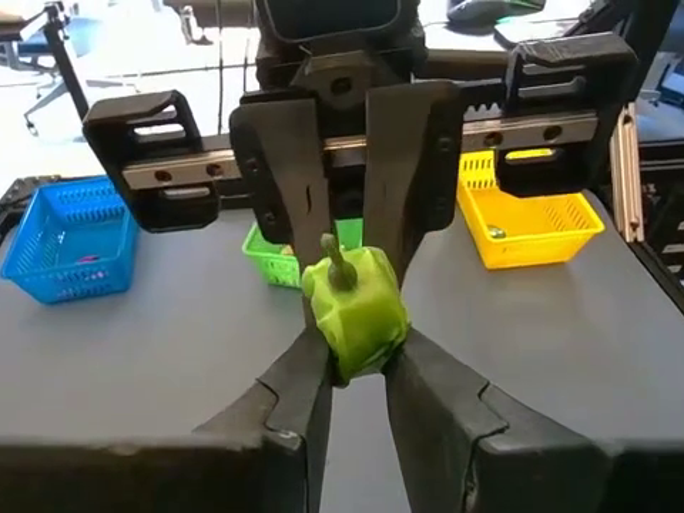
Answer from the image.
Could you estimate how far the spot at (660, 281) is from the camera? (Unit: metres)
0.467

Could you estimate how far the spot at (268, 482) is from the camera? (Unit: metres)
0.040

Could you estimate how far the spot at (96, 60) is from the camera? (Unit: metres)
2.526

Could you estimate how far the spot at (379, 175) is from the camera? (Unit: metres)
0.141

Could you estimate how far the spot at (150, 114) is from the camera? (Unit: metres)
0.151

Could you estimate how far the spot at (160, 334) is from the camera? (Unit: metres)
0.429

